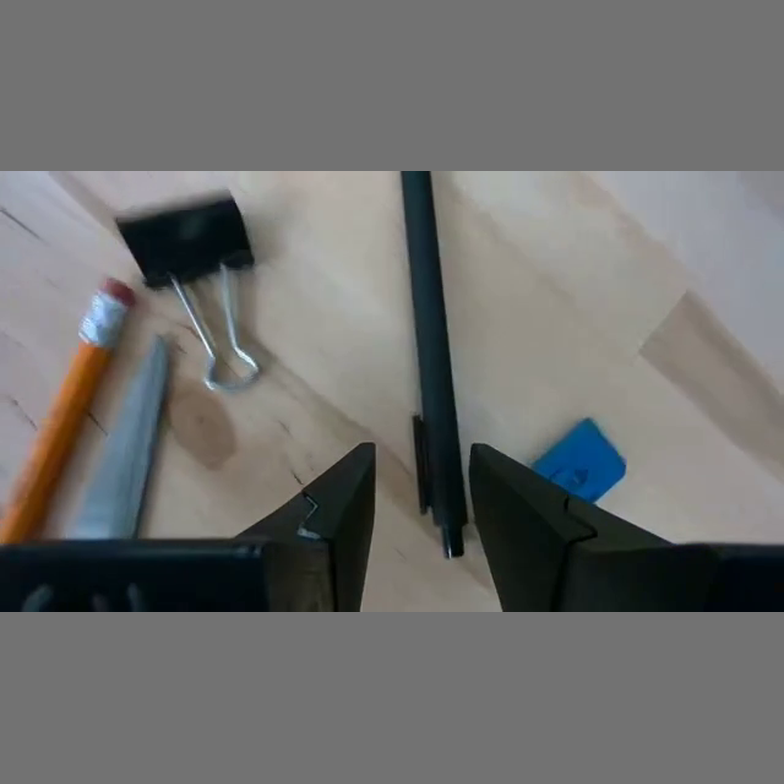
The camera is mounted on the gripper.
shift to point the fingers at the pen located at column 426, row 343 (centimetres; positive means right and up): 0.0, 2.9
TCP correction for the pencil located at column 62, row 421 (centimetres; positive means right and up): -10.2, 1.1
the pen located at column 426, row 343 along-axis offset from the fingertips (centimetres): 2.3
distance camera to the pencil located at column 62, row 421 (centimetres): 10.9
